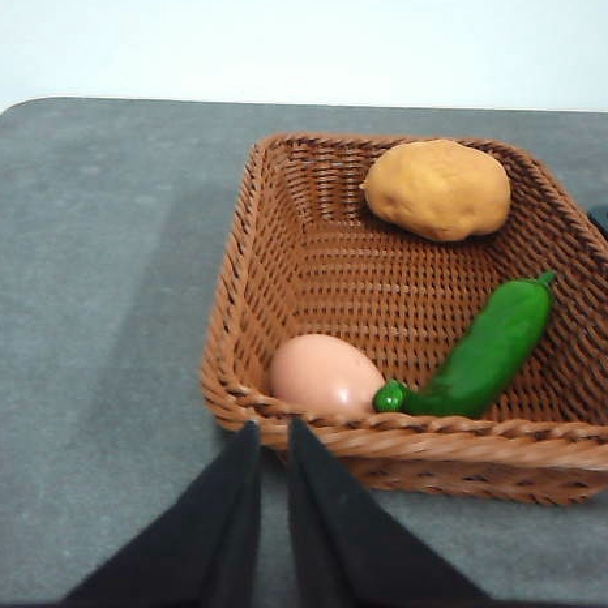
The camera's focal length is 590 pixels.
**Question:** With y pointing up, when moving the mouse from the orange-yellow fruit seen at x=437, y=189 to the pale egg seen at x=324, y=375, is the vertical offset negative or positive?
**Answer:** negative

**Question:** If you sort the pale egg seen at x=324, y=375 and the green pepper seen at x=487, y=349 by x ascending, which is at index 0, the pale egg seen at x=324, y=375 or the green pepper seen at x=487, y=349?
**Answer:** the pale egg

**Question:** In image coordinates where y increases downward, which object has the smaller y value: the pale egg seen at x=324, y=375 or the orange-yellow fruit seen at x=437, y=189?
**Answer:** the orange-yellow fruit

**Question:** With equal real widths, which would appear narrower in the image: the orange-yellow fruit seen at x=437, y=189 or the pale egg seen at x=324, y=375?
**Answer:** the orange-yellow fruit

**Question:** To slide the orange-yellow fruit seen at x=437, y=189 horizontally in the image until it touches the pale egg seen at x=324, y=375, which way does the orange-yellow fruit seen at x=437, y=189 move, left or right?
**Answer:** left

